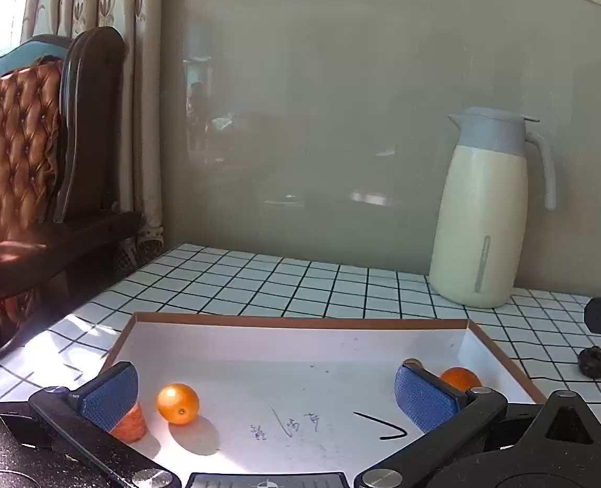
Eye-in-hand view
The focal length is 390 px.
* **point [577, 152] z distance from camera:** 0.541m
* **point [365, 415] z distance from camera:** 0.288m
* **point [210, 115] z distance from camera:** 0.657m
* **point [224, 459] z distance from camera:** 0.232m
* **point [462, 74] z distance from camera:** 0.558m
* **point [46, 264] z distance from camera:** 0.423m
